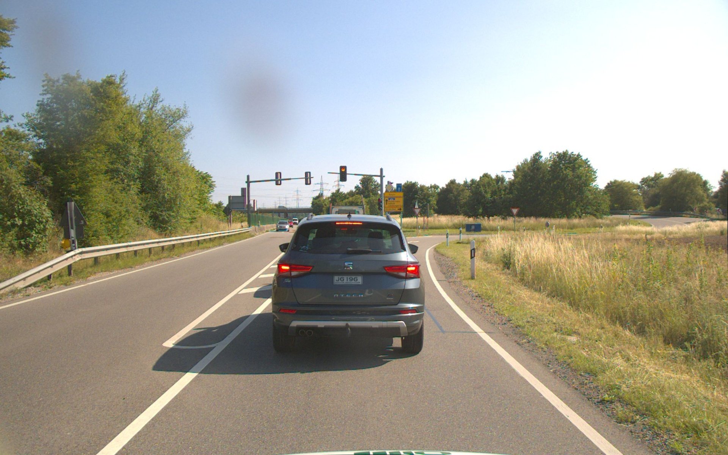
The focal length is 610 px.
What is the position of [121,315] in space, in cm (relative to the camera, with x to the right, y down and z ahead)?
(-404, 142, 995)

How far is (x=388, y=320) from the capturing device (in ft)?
21.5

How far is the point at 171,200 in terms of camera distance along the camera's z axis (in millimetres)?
38480

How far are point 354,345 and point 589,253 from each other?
35.1ft

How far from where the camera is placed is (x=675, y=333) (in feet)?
29.2

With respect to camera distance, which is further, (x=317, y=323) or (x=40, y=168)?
(x=40, y=168)

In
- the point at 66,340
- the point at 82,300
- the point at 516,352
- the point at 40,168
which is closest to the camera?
the point at 516,352

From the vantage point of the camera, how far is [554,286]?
47.9 ft

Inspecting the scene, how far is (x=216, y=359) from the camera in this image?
6.84 metres

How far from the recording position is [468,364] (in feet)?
22.1

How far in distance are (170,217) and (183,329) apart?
30451 millimetres

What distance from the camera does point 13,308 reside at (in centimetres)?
1080

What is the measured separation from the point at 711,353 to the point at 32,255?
19.4 metres

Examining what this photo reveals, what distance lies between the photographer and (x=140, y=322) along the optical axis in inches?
375

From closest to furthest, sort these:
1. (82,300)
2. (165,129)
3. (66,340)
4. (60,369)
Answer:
(60,369) → (66,340) → (82,300) → (165,129)

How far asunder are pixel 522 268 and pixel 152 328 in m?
12.1

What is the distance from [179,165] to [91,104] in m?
12.9

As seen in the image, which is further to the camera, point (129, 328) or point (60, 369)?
point (129, 328)

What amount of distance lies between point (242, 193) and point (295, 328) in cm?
5561

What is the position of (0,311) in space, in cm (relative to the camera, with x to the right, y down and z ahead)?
(-623, 141, 1034)

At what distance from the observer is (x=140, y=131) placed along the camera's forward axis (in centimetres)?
3356

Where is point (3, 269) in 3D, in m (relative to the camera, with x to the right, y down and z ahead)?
(-10.37, 1.23, 17.35)
